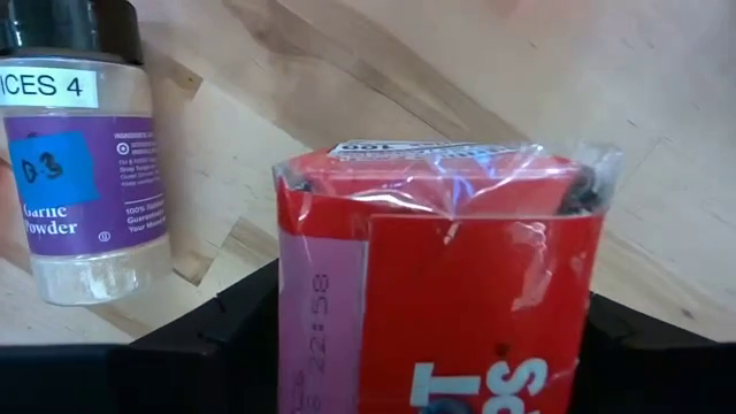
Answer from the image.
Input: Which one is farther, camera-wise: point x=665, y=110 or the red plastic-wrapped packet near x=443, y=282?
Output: point x=665, y=110
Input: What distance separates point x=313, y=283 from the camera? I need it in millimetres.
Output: about 60 millimetres
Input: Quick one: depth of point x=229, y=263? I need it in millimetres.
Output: about 178 millimetres
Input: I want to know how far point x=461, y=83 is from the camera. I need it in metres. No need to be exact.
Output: about 0.16 metres
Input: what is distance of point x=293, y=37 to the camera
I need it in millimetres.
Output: about 157 millimetres
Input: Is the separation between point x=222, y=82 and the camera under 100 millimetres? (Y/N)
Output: N
